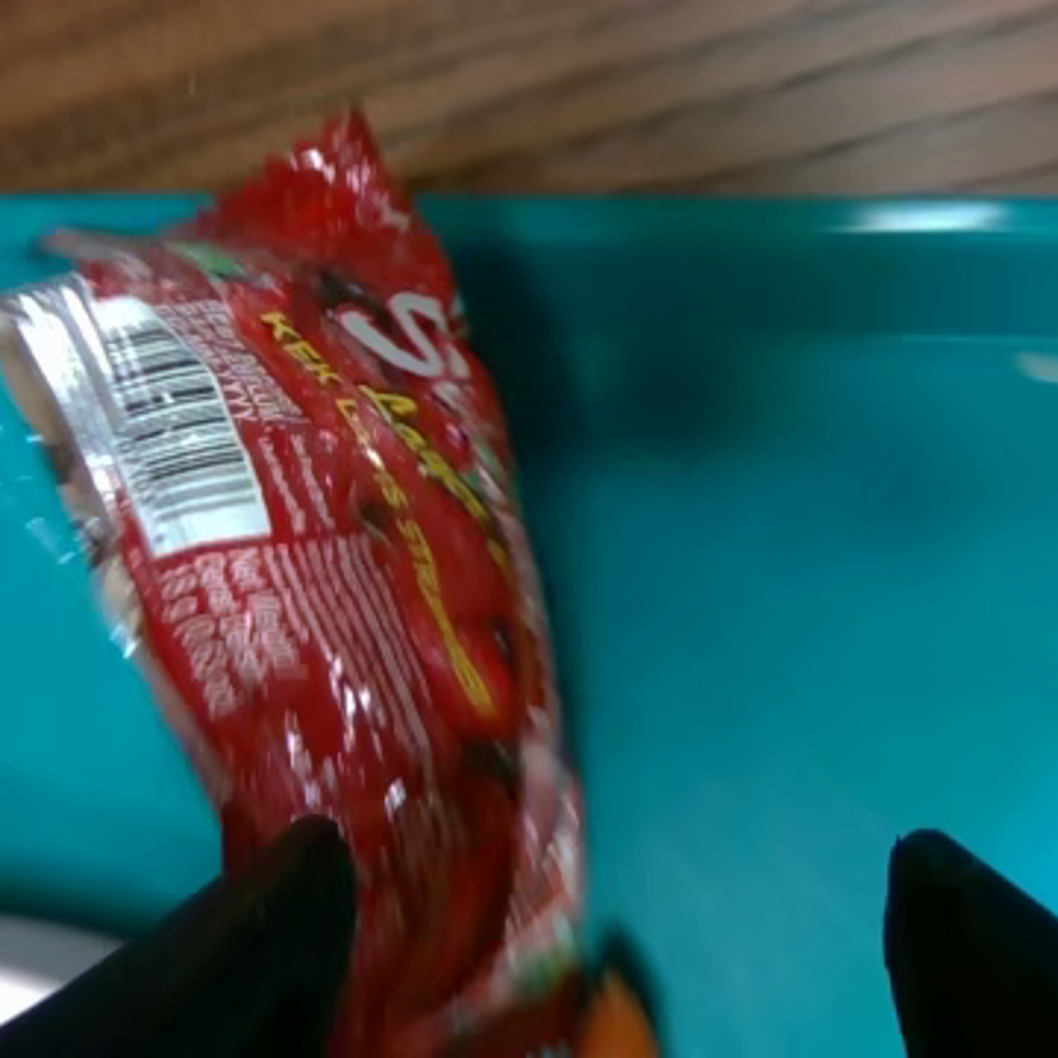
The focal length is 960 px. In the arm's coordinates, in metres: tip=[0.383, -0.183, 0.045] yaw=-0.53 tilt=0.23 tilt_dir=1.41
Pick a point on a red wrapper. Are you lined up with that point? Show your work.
Red wrapper: pixel (251, 383)
Spot straight below the gripper: (643, 685)
Offset right in the image ≈ -0.038 m
Offset up in the image ≈ 0.046 m
Image right, in the arm's axes = (cos(yaw), sin(yaw)) = (cos(-0.53), sin(-0.53)) = (0.863, -0.506)
Image up, in the arm's axes = (-sin(yaw), cos(yaw)) = (0.506, 0.863)
Move = offset right * image right + offset up * image up = -0.038 * (0.863, -0.506) + 0.046 * (0.506, 0.863) = (-0.010, 0.059) m
Goal = tip + move = (0.383, -0.183) + (-0.010, 0.059) = (0.373, -0.124) m
Length of the move = sqrt((-0.010)^2 + 0.059^2) = 0.060 m
Lined up (within 0.02 m)? 0.060 >= 0.02, so no
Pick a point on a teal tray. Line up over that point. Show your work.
Teal tray: pixel (1047, 489)
Spot straight below the gripper: (643, 685)
Offset right in the image ≈ 0.054 m
Offset up in the image ≈ 0.030 m
Image right, in the arm's axes = (cos(yaw), sin(yaw)) = (cos(-0.53), sin(-0.53)) = (0.863, -0.506)
Image up, in the arm's axes = (-sin(yaw), cos(yaw)) = (0.506, 0.863)
Move = offset right * image right + offset up * image up = 0.054 * (0.863, -0.506) + 0.030 * (0.506, 0.863) = (0.062, -0.001) m
Goal = tip + move = (0.383, -0.183) + (0.062, -0.001) = (0.445, -0.184) m
Length of the move = sqrt(0.062^2 + (-0.001)^2) = 0.062 m
Already lined up (within 0.02 m)? 0.062 >= 0.02, so no
